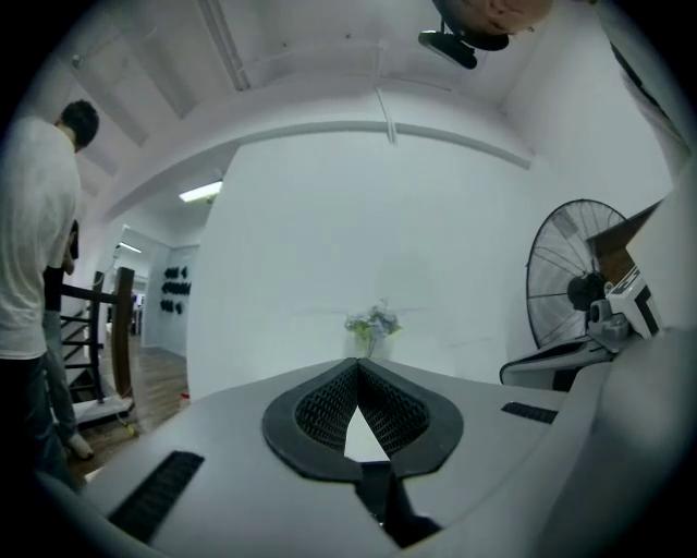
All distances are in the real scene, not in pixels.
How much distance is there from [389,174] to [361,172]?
0.14 m

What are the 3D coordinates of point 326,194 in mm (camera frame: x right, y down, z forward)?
(-122, -388, 717)

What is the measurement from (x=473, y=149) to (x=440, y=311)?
1.18 meters

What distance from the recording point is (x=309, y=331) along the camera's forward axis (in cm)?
58.0

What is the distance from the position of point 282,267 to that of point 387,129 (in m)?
1.04

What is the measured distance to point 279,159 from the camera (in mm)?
785

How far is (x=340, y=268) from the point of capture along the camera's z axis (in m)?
0.64

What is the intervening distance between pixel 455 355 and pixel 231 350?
0.91 m

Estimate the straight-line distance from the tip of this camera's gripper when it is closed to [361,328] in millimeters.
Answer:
358

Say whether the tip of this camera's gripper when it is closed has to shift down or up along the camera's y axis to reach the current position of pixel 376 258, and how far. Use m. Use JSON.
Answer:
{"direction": "up", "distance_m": 0.127}

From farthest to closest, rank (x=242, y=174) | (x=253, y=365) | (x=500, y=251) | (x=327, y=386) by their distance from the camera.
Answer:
1. (x=242, y=174)
2. (x=500, y=251)
3. (x=253, y=365)
4. (x=327, y=386)

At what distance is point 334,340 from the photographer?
1.883 ft

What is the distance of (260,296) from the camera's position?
1.995 ft

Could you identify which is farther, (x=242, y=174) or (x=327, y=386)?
(x=242, y=174)

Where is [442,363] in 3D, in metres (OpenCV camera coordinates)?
(0.350, 0.335, 0.551)

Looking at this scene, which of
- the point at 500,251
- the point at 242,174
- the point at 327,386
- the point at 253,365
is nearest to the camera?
the point at 327,386

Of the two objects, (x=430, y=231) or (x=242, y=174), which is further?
(x=242, y=174)

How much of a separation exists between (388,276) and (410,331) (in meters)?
0.23

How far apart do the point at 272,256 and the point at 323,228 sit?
0.25m

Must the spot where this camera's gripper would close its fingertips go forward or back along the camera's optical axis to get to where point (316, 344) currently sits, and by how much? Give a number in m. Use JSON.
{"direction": "forward", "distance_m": 0.459}

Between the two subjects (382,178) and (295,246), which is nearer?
(295,246)

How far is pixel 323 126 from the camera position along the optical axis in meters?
0.82

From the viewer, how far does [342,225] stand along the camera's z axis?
0.68m

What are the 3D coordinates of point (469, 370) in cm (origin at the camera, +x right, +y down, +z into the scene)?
(48.3, 38.2, 54.1)

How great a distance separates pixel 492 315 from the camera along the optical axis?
1.939 ft

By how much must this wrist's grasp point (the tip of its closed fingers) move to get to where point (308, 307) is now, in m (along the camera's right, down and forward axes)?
(-0.171, 0.061, 0.490)

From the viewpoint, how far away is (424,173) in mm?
754
